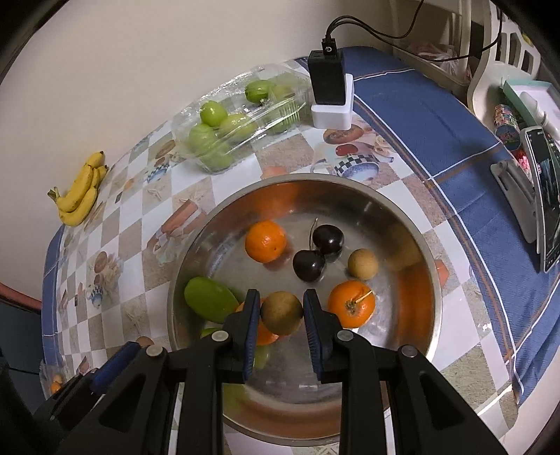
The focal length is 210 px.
**Question:** Locate the green apple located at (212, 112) in 3D relative to the camera. Output x, y, z in meters, where the axes are x right, y up, z forward.
**Answer:** (-0.097, 0.187, 0.263)

